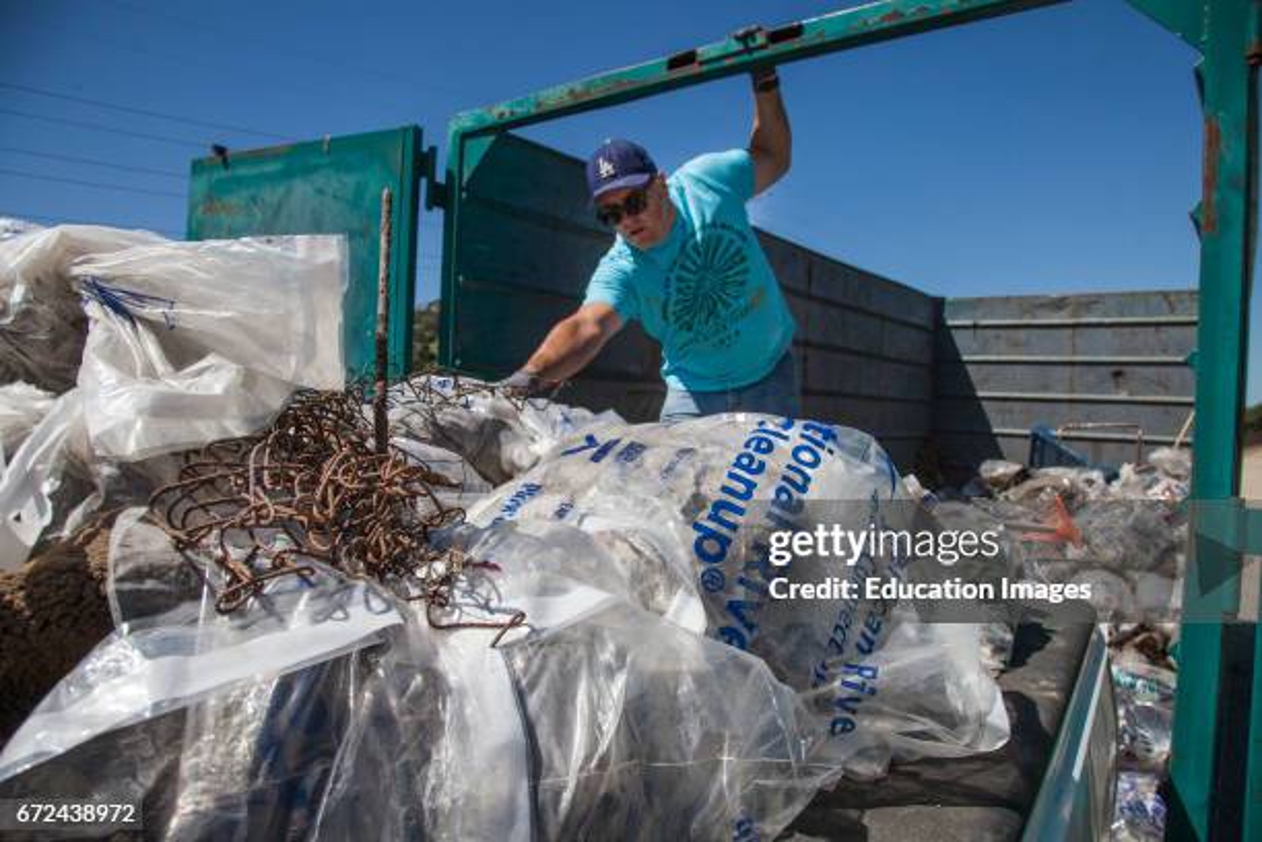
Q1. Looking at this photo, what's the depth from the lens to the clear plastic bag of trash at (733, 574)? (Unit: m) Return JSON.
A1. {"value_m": 1.610}

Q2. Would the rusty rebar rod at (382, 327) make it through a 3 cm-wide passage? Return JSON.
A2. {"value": true}

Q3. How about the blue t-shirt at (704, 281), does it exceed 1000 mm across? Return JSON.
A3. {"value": false}

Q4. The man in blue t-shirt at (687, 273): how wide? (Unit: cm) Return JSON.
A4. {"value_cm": 50.4}

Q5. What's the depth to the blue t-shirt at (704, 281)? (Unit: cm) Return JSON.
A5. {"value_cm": 286.6}

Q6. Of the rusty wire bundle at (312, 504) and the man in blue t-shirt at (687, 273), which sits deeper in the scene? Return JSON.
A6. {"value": "man in blue t-shirt"}

